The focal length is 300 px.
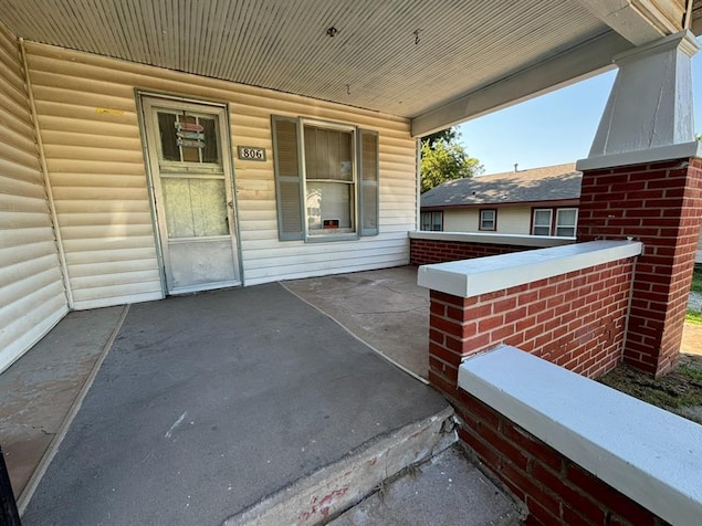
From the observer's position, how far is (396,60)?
123 inches

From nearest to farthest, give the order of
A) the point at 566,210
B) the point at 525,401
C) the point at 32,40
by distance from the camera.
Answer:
the point at 525,401
the point at 32,40
the point at 566,210

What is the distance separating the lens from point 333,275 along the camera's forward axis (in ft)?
14.3

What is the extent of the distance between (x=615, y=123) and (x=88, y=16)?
168 inches

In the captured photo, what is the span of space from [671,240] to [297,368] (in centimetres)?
275

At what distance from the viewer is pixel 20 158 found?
2331 mm

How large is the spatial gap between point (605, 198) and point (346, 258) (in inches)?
119

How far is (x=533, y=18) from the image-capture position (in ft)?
8.23

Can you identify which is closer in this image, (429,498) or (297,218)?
(429,498)

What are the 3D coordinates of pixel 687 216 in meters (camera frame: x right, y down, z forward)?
(2.43, -0.34, 2.13)

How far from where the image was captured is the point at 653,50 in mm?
2259

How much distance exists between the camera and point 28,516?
890 millimetres

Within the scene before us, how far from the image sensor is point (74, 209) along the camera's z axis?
282 cm

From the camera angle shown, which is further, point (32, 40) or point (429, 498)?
point (32, 40)

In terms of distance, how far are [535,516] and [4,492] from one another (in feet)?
5.33

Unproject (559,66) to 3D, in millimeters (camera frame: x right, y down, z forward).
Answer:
(2156, -2027, 3046)

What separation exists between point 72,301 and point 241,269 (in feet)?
5.25

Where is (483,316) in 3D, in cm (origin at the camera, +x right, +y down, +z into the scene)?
(61, 25, 135)

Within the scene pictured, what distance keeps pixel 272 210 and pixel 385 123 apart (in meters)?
2.32

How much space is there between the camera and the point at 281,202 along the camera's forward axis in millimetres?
3855

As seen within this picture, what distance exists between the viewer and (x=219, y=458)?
3.61 ft

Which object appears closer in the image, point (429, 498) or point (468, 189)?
point (429, 498)

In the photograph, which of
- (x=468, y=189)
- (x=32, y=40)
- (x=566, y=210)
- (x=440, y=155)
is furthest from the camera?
(x=440, y=155)
